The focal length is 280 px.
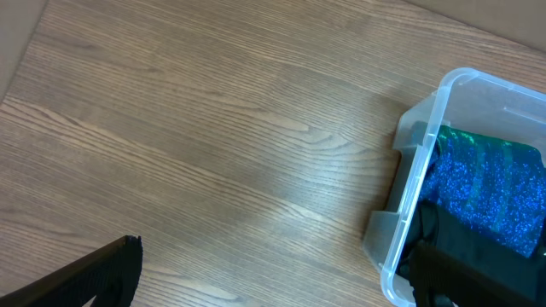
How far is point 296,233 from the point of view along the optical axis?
429mm

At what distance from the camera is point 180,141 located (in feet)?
1.435

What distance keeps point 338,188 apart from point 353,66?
19.7 centimetres

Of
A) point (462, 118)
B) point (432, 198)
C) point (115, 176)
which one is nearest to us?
point (432, 198)

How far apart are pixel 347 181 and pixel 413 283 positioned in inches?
13.78

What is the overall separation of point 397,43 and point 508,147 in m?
0.227

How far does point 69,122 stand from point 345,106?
441mm

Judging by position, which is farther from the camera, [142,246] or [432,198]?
[142,246]

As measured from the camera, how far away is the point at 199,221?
16.90 inches

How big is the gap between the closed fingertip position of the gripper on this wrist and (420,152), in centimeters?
26.7

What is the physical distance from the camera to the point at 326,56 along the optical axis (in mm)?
449

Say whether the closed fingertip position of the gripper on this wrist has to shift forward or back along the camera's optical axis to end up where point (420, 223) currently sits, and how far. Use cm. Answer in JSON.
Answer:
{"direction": "forward", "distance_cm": 25.0}

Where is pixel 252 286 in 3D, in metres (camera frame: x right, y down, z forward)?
(-0.035, 0.203, 0.423)

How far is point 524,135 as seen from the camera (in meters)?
0.390

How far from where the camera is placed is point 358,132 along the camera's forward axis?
1.447 feet

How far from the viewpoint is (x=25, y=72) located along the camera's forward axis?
1.453 ft

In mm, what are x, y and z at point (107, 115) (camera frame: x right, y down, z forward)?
(-268, -63, 439)

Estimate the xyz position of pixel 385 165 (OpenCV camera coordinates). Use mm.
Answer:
(174, 18, 438)

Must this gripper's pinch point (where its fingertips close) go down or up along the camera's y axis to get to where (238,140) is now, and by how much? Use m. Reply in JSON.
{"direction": "up", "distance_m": 0.056}

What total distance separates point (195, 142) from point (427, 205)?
0.345 meters

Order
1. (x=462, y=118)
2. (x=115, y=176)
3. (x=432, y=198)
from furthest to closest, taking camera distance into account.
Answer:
1. (x=115, y=176)
2. (x=462, y=118)
3. (x=432, y=198)

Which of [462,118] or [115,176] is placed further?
[115,176]

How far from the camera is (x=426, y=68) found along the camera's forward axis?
17.70 inches

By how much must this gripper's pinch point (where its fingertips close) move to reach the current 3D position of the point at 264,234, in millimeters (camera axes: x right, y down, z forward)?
(-15, 89, 334)

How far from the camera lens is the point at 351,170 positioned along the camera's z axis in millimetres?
437

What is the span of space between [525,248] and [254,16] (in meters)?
0.526
